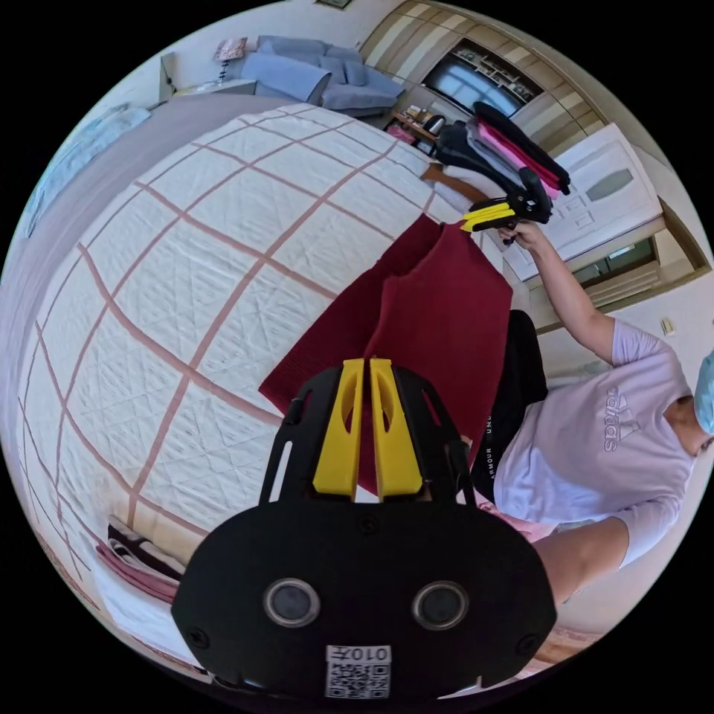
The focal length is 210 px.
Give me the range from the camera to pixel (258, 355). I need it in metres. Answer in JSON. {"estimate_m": 0.253}
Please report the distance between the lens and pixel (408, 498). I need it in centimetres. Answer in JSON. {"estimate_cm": 6.0}
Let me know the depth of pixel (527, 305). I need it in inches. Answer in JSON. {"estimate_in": 79.7}
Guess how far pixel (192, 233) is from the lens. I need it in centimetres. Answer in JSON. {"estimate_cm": 23.6}
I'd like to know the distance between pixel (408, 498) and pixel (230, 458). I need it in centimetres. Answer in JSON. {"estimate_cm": 24.8}
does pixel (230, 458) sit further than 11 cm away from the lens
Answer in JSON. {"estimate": true}
